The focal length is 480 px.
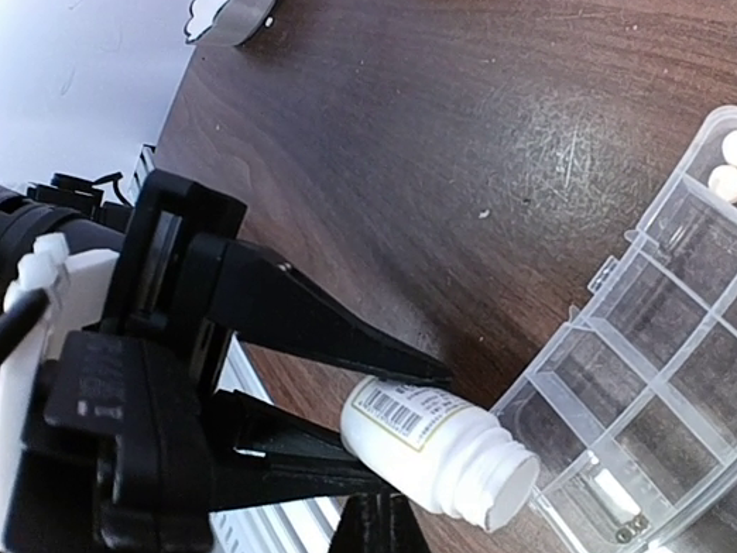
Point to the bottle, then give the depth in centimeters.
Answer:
(442, 445), 11.8 centimeters

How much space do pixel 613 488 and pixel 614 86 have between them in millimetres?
134

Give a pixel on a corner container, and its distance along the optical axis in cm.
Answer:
(612, 494), 12.6 cm

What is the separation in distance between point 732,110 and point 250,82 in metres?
0.352

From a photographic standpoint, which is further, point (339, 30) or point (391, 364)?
point (339, 30)

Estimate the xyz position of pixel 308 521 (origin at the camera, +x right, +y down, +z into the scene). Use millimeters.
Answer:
(-32, 131, 233)

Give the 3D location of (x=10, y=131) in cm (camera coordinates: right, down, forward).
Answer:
(-48.9, -19.1, 50.5)

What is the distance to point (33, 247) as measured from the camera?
0.118 metres

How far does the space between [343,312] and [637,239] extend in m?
0.093

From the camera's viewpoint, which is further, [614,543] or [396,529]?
[614,543]

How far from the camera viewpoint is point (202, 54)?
0.498 meters

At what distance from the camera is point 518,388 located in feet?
0.515

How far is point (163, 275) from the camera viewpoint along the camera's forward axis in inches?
4.63

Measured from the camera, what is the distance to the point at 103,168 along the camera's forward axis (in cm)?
60.0

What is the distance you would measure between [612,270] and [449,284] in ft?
0.223

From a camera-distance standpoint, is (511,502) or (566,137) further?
(566,137)

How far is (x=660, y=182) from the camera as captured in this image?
0.130 m

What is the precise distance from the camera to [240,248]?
11.6 cm

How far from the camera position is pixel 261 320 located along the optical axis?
120mm
